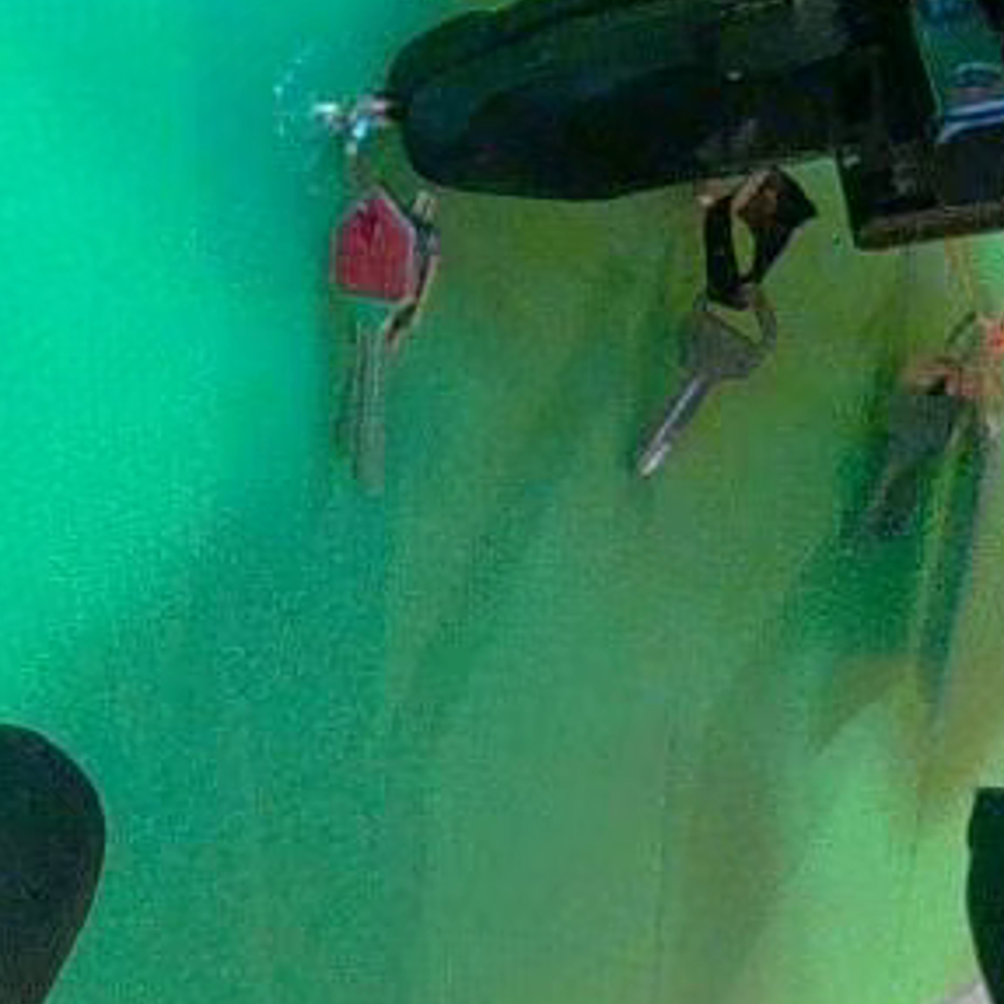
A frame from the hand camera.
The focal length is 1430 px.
the red tag at (379, 246) span across ... 15 mm.
deeper of the bright green board and the red tag at (379, 246) ... The bright green board.
